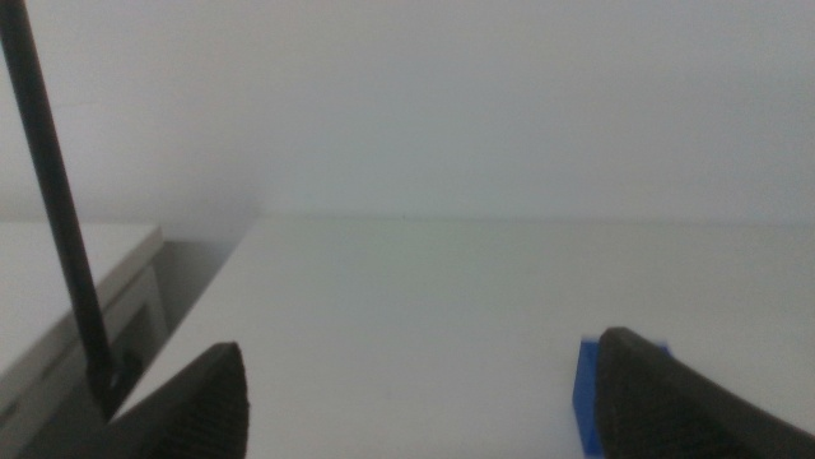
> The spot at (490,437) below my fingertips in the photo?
yes
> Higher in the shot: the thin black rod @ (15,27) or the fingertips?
the thin black rod @ (15,27)
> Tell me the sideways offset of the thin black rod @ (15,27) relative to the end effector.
25.3 centimetres left
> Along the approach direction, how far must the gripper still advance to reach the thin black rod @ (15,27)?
28.9 centimetres
